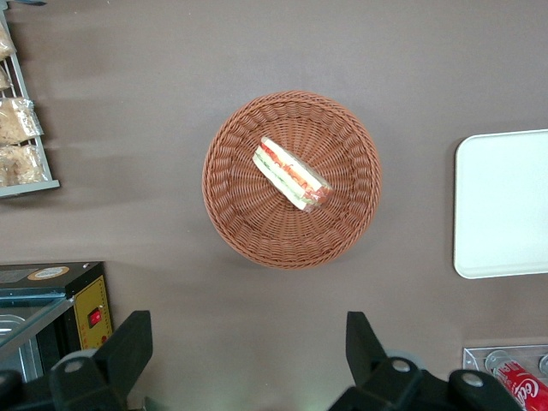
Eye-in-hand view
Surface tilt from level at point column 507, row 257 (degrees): 0
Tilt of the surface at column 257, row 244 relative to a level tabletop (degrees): 55
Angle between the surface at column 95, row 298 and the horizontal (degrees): 89
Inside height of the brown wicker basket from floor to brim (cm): 4.6
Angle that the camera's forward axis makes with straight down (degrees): 10
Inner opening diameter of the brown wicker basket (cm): 27.4
